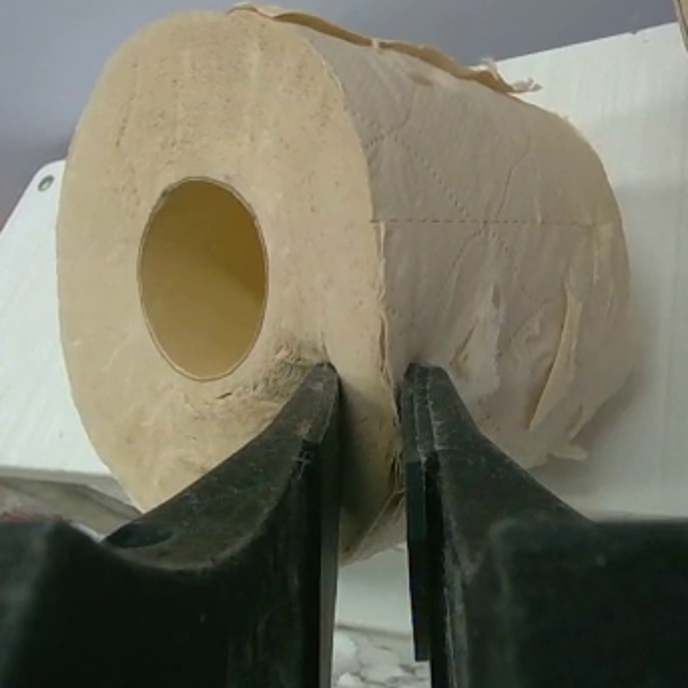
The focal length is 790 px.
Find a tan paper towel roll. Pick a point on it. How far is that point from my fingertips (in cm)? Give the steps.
Where the fingertips would meet: at (376, 379), depth ≈ 14.9 cm
Tan paper towel roll: at (295, 193), depth ≈ 13.5 cm
Ahead = object depth - fingertip depth = 13.5 - 14.9 = -1.4 cm
Right of the fingertips ≈ -1.3 cm
Down from the fingertips ≈ -3.3 cm
Straight-line distance = √(ahead² + right² + down²) = √((-1.4)² + (-1.3)² + (-3.3)²) = 3.8 cm
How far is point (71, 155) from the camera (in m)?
0.173
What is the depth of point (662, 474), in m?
0.217
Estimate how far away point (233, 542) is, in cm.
7.0
